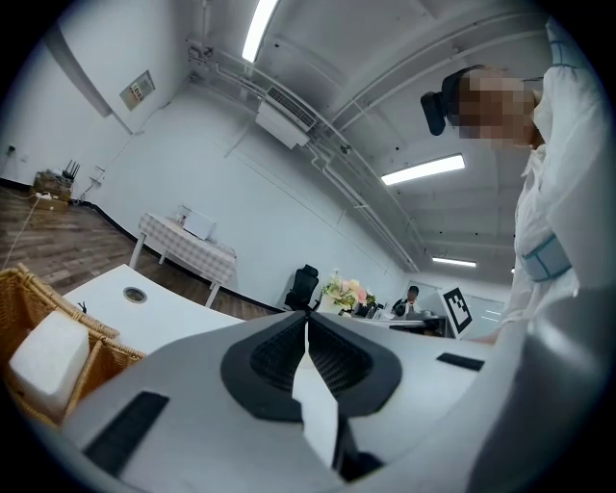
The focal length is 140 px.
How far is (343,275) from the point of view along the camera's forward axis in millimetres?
3411

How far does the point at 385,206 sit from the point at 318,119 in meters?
2.80

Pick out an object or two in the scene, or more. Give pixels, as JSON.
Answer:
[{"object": "tissue pack", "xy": [48, 351]}, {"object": "box", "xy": [19, 298]}]

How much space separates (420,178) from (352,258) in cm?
240.1

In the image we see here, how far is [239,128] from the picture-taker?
6.920ft

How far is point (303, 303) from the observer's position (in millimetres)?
2551

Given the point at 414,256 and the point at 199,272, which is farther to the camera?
the point at 414,256

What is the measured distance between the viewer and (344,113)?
6.245 ft

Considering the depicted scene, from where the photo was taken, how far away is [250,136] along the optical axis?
2231 mm

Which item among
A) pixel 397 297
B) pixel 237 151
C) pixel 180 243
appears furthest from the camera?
pixel 397 297

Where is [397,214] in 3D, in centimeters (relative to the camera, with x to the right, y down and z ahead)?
(258.8, -80.5, 367.9)

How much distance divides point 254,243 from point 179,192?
1.51 m

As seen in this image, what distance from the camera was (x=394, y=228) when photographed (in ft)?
12.84

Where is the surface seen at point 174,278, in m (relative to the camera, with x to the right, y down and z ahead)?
(-1.820, 0.501, 1.556)

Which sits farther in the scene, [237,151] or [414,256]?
[414,256]

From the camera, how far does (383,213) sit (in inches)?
143.86

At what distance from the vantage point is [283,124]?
1.92 metres

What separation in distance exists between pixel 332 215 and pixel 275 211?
1.29 metres
